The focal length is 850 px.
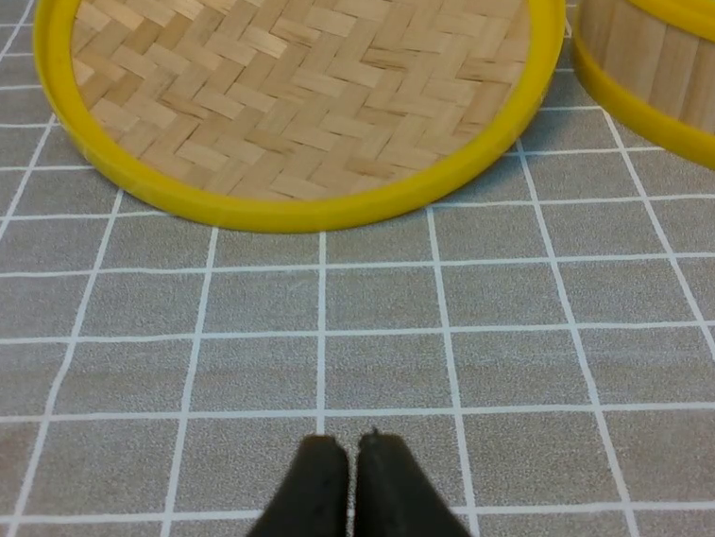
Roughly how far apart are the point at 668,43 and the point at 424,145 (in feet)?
0.380

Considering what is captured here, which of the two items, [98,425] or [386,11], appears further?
[386,11]

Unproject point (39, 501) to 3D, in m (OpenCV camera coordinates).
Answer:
(-0.101, 0.074, 0.269)

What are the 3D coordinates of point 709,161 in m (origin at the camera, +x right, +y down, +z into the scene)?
(0.161, -0.049, 0.398)

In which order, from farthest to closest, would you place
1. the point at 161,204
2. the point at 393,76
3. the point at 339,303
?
the point at 393,76 → the point at 161,204 → the point at 339,303

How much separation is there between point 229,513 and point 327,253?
0.423 feet

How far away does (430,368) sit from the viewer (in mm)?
309

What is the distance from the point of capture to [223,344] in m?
0.320

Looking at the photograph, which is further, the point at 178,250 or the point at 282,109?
the point at 282,109

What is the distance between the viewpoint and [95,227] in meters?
0.376

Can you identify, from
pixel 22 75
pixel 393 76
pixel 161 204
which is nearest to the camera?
pixel 161 204

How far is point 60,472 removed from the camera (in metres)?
0.277

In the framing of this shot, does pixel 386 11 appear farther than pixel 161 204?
Yes

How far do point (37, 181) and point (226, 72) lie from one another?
0.349 feet

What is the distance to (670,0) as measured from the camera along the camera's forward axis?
37.8cm

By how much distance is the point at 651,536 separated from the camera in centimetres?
25.8

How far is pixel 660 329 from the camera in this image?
323 mm

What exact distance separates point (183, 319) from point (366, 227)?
91 mm

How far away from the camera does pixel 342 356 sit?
31.4 cm

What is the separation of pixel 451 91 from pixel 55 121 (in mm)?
205

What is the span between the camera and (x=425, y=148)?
0.393 metres

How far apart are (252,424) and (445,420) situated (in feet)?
0.217

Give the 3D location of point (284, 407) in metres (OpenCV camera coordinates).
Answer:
(-0.025, 0.049, 0.297)
